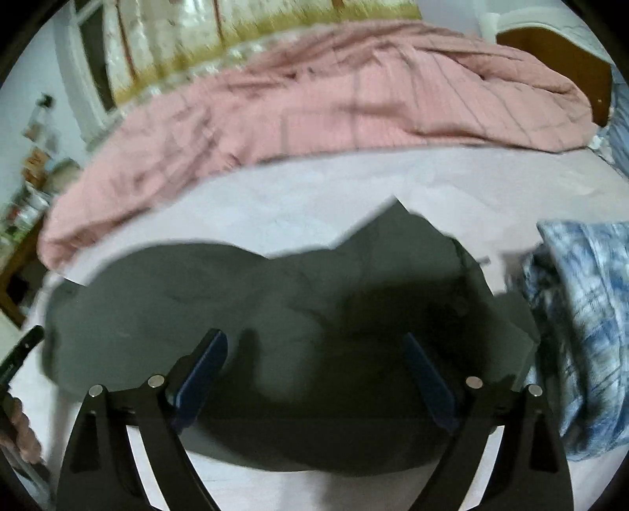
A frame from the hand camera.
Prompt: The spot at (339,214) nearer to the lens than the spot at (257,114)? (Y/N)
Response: Y

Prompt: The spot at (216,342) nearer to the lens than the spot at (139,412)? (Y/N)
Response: N

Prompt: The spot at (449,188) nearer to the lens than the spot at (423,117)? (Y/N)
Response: Y

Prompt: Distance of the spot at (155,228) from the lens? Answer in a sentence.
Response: The distance from the camera to the spot at (155,228) is 358 mm.

